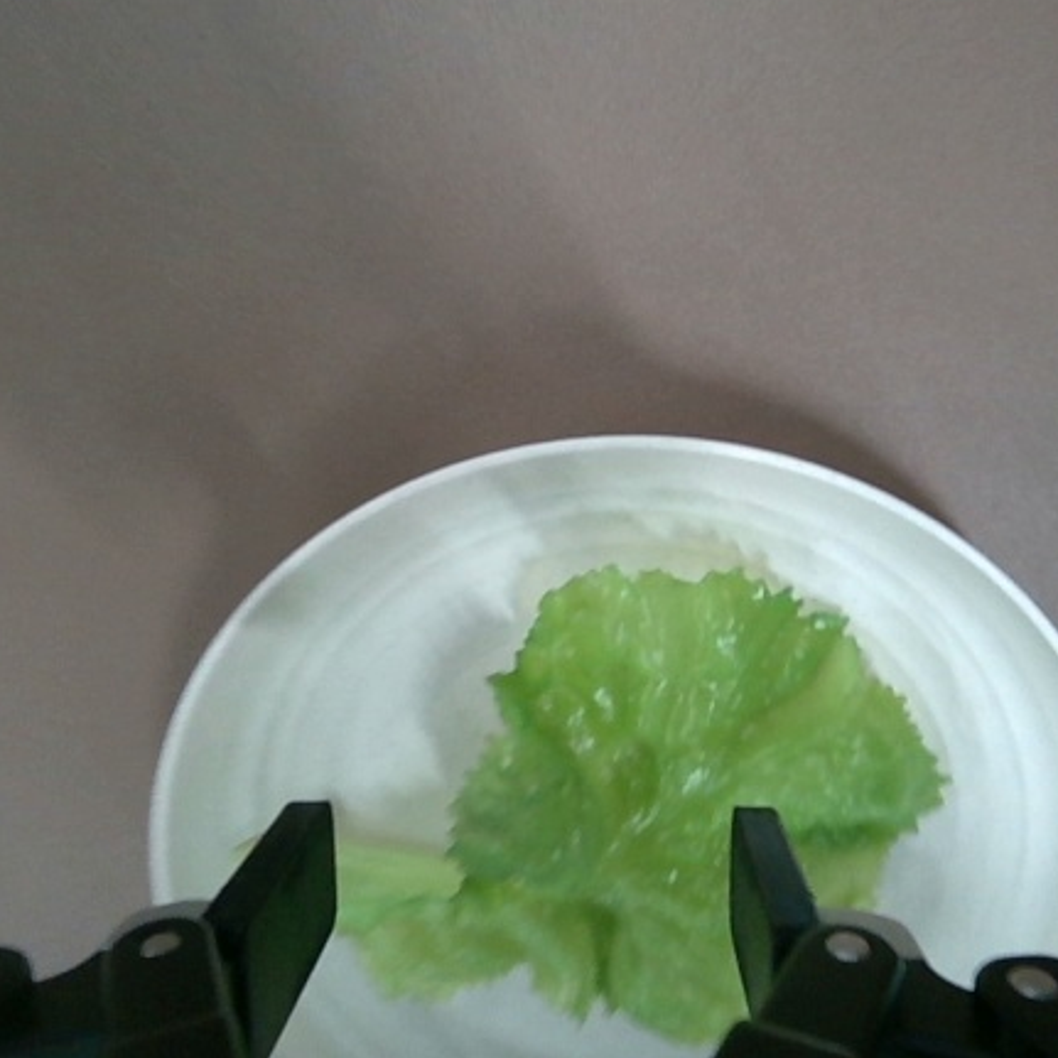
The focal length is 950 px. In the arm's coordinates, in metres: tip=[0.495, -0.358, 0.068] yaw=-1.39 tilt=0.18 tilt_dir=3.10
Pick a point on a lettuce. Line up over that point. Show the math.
Lettuce: at (666, 700)
Spot straight below the gripper: (553, 733)
Offset right in the image ≈ 0.026 m
Offset up in the image ≈ 0.008 m
Image right, in the arm's axes = (cos(yaw), sin(yaw)) = (cos(-1.39), sin(-1.39)) = (0.180, -0.984)
Image up, in the arm's axes = (-sin(yaw), cos(yaw)) = (0.984, 0.180)
Move = offset right · image right + offset up · image up = 0.026 · (0.180, -0.984) + 0.008 · (0.984, 0.180) = (0.013, -0.024) m
New position = tip + move = (0.495, -0.358) + (0.013, -0.024) = (0.508, -0.382) m
Distance to move = √(0.013² + (-0.024)²) = 0.027 m
Already lined up (within 0.02 m)? 0.027 ≥ 0.02, so no
